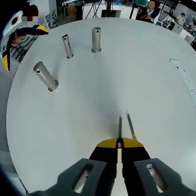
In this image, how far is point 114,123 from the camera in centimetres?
13.2

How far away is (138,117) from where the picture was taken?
0.436 feet

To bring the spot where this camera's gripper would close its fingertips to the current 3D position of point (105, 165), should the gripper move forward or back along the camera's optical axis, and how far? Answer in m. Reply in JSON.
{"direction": "back", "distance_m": 0.073}

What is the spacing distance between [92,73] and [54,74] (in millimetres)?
93

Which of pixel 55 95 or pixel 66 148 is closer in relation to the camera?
pixel 66 148

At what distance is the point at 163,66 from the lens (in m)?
0.178

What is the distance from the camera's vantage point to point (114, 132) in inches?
4.97

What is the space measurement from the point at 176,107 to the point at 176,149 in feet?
0.309

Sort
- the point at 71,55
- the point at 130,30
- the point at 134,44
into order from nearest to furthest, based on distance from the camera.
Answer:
the point at 71,55
the point at 134,44
the point at 130,30

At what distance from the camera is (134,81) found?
0.527 feet

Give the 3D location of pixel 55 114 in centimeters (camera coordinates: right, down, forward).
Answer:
(-8.0, 3.0, 14.4)

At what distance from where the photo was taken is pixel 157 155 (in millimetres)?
100

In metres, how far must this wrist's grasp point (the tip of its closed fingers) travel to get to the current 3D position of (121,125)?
0.024

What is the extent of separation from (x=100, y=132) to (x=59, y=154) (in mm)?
87

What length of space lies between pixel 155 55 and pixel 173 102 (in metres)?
0.155

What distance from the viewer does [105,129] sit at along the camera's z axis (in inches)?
5.09

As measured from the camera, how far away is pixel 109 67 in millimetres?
177

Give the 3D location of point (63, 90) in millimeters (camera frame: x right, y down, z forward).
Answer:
(-69, -16, 162)

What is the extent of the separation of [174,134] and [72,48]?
0.337 m

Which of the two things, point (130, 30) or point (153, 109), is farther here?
point (130, 30)

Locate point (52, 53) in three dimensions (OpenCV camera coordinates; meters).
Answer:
(-0.151, -0.138, 0.221)

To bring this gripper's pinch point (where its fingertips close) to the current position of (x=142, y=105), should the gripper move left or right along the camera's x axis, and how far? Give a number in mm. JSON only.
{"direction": "right", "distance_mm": 51}

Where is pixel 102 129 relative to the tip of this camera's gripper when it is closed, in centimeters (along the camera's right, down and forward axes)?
(-2.3, -1.5, 0.9)

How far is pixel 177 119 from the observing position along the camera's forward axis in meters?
0.121

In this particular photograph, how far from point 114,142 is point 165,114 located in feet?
0.392

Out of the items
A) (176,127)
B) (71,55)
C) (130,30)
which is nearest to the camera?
(176,127)

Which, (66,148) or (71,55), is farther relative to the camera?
(71,55)
